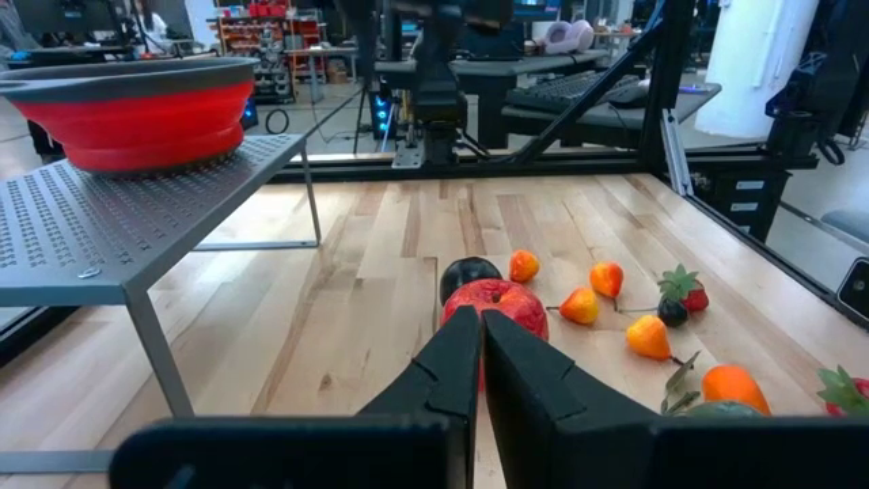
### how much do we shift the wrist sideways to center the fingers on the strawberry at pixel [846, 393]
1. 11.3 in to the left
2. 11.3 in to the right
2

### Which way is the red apple at pixel [490, 292], left or right of the gripper jaws?
1. left
2. right
2

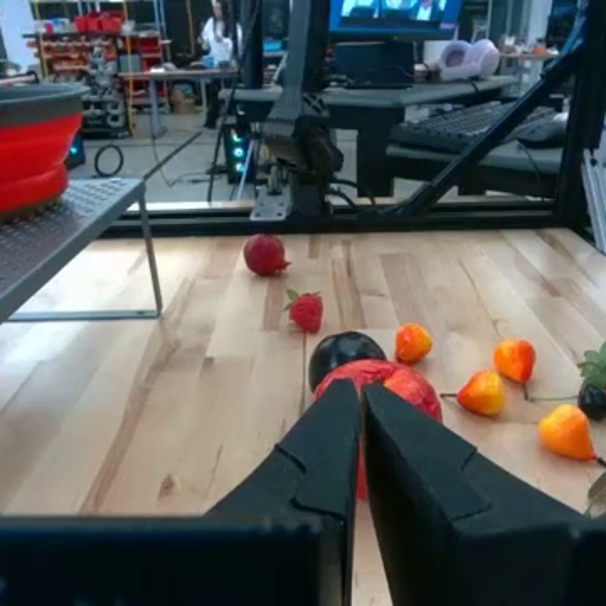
### how much do we shift the wrist sideways to center the fingers on the strawberry at pixel [305, 312]
0.6 in to the left.

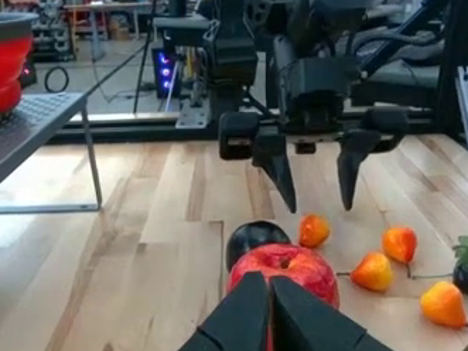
### how much do we shift the wrist sideways to center the fingers on the red apple at pixel [284, 259]
1. 1.2 in to the right
2. 1.2 in to the left
1

